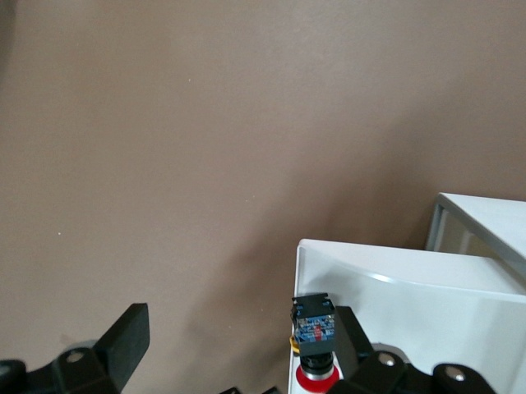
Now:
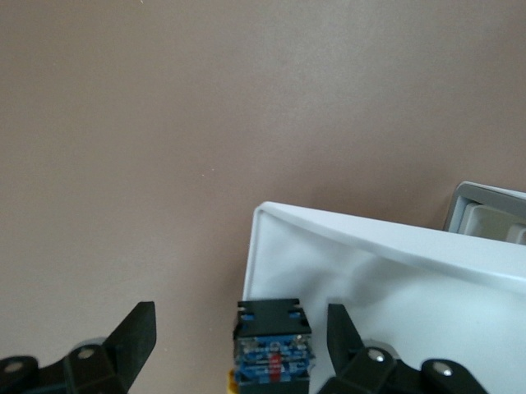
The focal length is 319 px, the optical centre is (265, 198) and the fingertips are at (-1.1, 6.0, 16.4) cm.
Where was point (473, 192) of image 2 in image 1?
[445, 202]
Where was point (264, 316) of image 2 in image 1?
[309, 305]
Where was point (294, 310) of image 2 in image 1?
[325, 300]
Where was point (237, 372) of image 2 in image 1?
[297, 337]
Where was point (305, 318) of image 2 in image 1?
[332, 305]
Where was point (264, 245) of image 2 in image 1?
[305, 264]
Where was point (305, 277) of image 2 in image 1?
[331, 280]
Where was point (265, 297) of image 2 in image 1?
[307, 293]
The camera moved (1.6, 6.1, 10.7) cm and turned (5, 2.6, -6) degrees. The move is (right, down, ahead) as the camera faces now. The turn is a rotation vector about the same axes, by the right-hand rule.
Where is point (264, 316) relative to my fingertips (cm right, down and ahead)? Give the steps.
Match in image 1: (309, 305)
Lens distortion: small, but the point shifts too little to triangulate reliably
Depth by eye ~ 16.0 cm
Right of the camera = (x - centre x) * depth / focal length = (264 - 265) * 16.0 / 319 = -0.1 cm
Down from the camera = (y - centre y) * depth / focal length = (316 - 198) * 16.0 / 319 = 5.9 cm
From the fingertips = (right, down, depth) - fingertips = (-0.1, 5.9, 16.0) - (-1.1, 6.0, 16.4) = (1.0, -0.1, -0.4) cm
Between the fingers? yes
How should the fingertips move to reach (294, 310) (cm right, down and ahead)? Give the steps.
Match in image 1: (325, 300)
Lens distortion: small, but the point shifts too little to triangulate reliably
Depth by eye ~ 16.4 cm
Right of the camera = (x - centre x) * depth / focal length = (294 - 265) * 16.4 / 319 = 1.5 cm
Down from the camera = (y - centre y) * depth / focal length = (310 - 198) * 16.4 / 319 = 5.8 cm
From the fingertips = (right, down, depth) - fingertips = (1.5, 5.8, 16.4) - (-1.1, 6.0, 16.4) = (2.6, -0.2, 0.0) cm
Between the fingers? maybe
